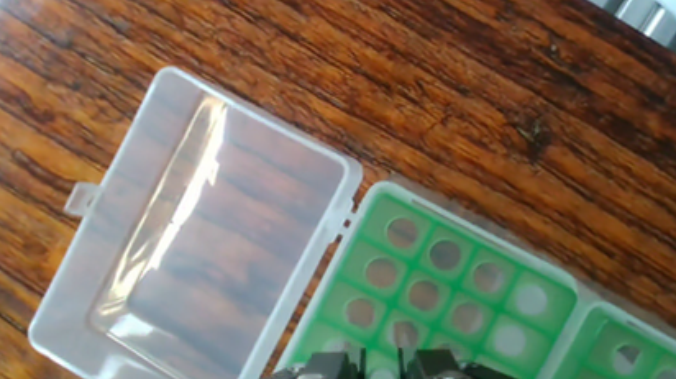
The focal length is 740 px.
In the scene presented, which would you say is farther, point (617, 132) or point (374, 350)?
point (617, 132)

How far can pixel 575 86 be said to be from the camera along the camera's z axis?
1.277 ft

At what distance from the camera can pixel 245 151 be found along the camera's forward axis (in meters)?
0.41

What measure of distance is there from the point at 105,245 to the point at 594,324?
0.20 metres

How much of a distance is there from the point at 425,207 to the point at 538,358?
0.07 metres

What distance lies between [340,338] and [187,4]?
0.22 meters

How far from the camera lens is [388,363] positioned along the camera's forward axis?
0.891ft

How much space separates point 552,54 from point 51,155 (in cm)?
27.7

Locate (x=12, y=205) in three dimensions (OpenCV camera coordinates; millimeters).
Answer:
(-177, 9, 424)

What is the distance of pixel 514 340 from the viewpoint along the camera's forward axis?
26.8 centimetres

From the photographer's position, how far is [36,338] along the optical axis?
31.3 cm

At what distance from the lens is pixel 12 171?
42.2 centimetres

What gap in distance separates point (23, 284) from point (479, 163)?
0.26 metres

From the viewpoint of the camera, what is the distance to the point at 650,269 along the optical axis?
39.4cm

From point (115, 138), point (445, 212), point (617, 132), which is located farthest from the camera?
point (115, 138)

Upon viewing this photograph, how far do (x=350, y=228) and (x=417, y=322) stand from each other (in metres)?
0.04

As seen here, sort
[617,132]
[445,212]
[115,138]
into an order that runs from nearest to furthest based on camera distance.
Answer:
[445,212] → [617,132] → [115,138]

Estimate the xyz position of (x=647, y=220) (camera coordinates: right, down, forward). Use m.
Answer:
(0.167, 0.017, 0.392)

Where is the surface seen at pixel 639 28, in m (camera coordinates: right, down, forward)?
(0.161, -0.086, 0.384)

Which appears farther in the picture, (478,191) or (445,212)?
(478,191)

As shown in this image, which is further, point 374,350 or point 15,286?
point 15,286

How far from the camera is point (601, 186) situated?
39.3 cm

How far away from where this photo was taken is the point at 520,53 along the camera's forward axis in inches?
15.37
